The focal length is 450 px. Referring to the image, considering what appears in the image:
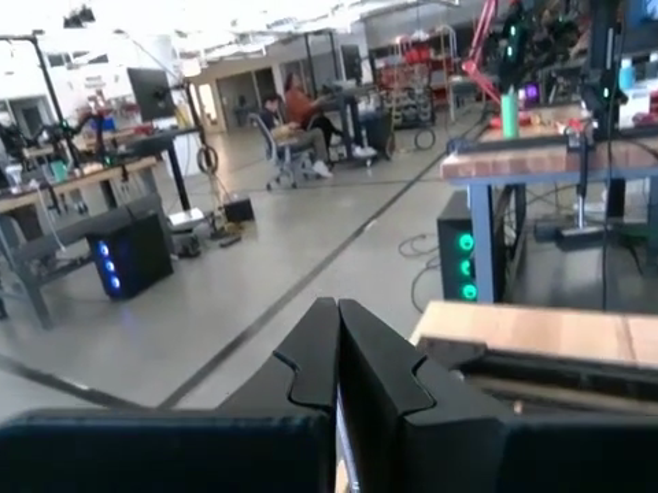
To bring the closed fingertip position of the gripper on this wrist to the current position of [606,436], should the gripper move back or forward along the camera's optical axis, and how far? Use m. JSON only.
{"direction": "back", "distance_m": 0.074}

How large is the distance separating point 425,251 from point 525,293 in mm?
870

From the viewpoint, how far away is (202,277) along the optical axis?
10.089 ft

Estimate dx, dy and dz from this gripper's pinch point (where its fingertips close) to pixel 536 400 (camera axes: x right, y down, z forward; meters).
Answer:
(0.156, 0.098, 0.239)

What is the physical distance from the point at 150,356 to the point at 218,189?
8.573 ft

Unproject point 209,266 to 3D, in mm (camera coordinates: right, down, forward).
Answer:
(-898, 148, 3260)

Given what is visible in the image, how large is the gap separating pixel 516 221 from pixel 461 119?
3859mm

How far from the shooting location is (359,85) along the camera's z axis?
17.118ft

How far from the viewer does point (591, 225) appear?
2.085 metres

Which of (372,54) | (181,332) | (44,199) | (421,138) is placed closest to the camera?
(181,332)

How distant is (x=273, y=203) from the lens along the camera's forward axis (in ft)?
15.309

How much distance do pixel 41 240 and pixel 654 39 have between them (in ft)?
11.366

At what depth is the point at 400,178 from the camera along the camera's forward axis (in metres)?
4.729

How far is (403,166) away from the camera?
206.49 inches

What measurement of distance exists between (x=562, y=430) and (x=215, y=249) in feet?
12.009

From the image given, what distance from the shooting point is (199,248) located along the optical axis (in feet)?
11.597

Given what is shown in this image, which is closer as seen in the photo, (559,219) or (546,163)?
(546,163)

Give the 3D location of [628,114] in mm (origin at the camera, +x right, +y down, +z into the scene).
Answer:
(892, -396, 1385)

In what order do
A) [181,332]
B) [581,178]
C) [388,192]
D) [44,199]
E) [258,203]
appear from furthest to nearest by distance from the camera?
[258,203] → [388,192] → [44,199] → [181,332] → [581,178]

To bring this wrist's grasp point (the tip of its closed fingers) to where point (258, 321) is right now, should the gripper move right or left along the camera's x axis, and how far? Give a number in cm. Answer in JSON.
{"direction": "left", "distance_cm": 38.5}

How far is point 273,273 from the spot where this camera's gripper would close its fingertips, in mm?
2870

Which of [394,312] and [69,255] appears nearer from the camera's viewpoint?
[394,312]

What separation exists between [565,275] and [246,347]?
155.8cm

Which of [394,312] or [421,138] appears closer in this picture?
[394,312]

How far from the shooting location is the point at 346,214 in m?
3.904

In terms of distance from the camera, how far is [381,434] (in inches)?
2.68

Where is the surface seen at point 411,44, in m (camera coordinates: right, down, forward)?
(0.967, -2.384, 5.311)
